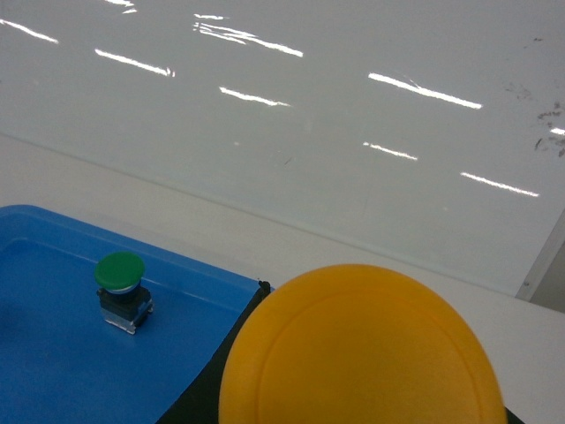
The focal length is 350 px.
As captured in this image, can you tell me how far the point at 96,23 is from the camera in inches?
17.85

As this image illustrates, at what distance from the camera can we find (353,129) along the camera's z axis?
0.45 meters

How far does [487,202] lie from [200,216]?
14.70 inches

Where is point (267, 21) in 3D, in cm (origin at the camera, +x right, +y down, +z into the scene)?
(-2.3, -23.6, 41.9)

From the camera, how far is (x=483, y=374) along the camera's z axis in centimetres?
6.4

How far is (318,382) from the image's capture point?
0.07 m

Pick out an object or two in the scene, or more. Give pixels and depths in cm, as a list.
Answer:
- yellow button cap (361, 354): 6.4 cm

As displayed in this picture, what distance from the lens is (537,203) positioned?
0.45m

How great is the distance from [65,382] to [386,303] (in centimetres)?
31.9

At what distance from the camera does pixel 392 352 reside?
6.4cm

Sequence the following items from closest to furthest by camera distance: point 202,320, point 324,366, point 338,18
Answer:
point 324,366
point 202,320
point 338,18

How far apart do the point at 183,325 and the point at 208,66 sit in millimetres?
314

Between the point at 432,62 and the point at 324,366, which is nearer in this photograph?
the point at 324,366

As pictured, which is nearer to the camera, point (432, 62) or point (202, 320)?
point (202, 320)

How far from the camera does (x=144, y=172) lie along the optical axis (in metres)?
0.51

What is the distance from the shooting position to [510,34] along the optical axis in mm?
394

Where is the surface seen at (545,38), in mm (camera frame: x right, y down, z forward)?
(288, -203, 392)

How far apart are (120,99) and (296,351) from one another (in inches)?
20.10
